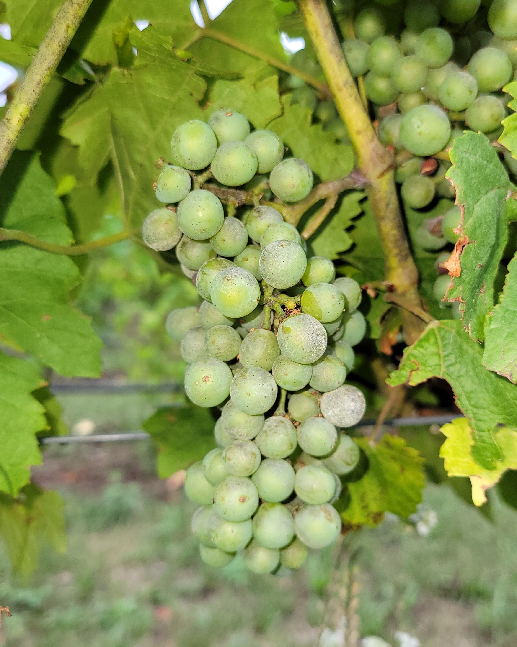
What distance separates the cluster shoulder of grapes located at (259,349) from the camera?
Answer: 23.2 centimetres
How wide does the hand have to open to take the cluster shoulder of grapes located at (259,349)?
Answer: 5.3 centimetres
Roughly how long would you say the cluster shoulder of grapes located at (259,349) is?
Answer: 13.6 centimetres
